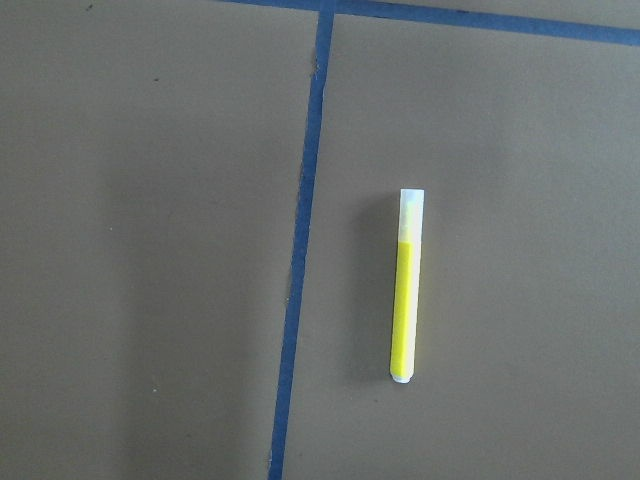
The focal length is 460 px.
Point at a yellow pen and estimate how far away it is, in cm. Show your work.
Pixel: (412, 199)
Edges: (401, 382), (412, 189)
Apparent span = sqrt((412 - 401)**2 + (382 - 189)**2) = 193 px
Real span ~ 13.3 cm
Depth = focal length * real span / apparent span = 460 * 13.3 / 193 = 31.7 cm
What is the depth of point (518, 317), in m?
0.321
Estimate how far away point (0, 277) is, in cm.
32.6
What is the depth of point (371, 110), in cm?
31.0
